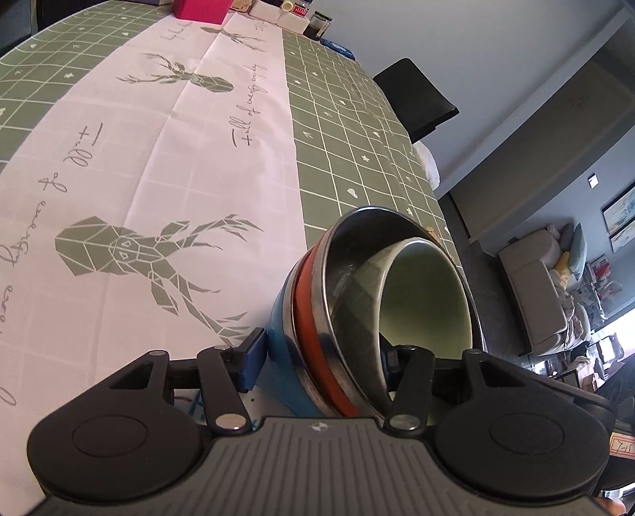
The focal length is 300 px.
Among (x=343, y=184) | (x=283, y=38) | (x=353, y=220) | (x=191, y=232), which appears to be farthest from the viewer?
(x=283, y=38)

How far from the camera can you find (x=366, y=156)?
43.8 centimetres

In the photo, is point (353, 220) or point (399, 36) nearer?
point (353, 220)

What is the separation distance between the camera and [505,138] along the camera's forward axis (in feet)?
3.99

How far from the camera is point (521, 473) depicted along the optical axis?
0.116ft

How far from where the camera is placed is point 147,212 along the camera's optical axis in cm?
20.0

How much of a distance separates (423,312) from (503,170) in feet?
8.90

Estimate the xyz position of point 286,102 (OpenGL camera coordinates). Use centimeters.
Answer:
(-4.8, 24.8, -40.3)

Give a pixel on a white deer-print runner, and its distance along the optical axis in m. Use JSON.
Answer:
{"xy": [159, 158], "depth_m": 0.231}

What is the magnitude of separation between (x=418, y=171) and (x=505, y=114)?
1.12 m

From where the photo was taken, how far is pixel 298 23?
710 mm

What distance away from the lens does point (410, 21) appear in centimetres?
78.0

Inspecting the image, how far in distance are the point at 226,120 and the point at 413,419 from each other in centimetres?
35.0

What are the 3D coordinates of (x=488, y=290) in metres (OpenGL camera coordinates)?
(1.396, -0.208, -2.139)

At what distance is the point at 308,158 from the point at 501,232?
244.8 cm

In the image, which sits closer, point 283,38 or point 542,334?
point 283,38

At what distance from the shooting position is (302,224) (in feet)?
0.93

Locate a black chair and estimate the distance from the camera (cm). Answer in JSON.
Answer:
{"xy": [417, 95], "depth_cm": 66.9}

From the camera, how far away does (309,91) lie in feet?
1.57
